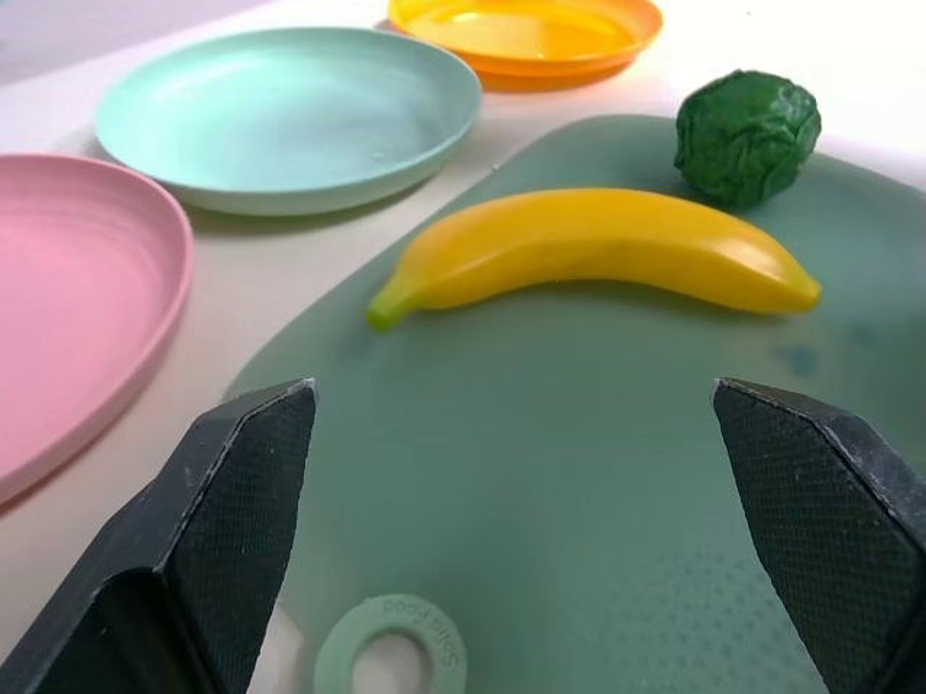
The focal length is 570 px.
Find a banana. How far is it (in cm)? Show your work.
Location: (515, 242)
Endpoints: (400, 262), (782, 247)
Size in the image = sqrt((782 - 400)**2 + (262 - 247)**2) = 382 px
Physical size ~ 13.7 cm
Depth = focal length * physical size / size in the image = 570 * 13.7 / 382 = 20.4 cm
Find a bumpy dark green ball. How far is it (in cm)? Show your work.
Location: (747, 129)
Endpoints: (681, 105), (802, 165)
Size in the image = sqrt((802 - 681)**2 + (165 - 105)**2) = 135 px
Physical size ~ 5.6 cm
Depth = focal length * physical size / size in the image = 570 * 5.6 / 135 = 23.6 cm
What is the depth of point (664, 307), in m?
0.215
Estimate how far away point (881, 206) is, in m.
0.261
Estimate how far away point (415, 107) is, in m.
0.331
